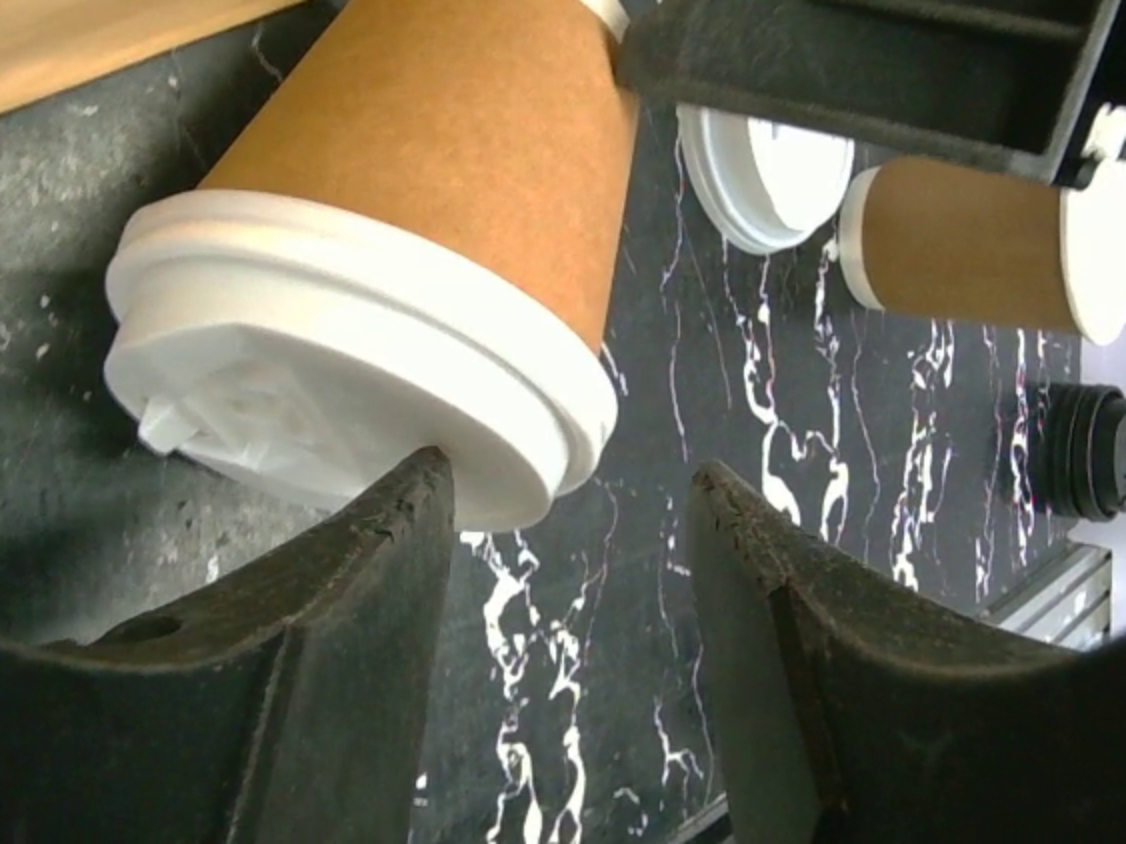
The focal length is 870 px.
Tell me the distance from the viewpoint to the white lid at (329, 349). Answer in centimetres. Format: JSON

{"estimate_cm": 12.4}

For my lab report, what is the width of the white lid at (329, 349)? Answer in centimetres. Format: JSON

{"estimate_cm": 8.4}

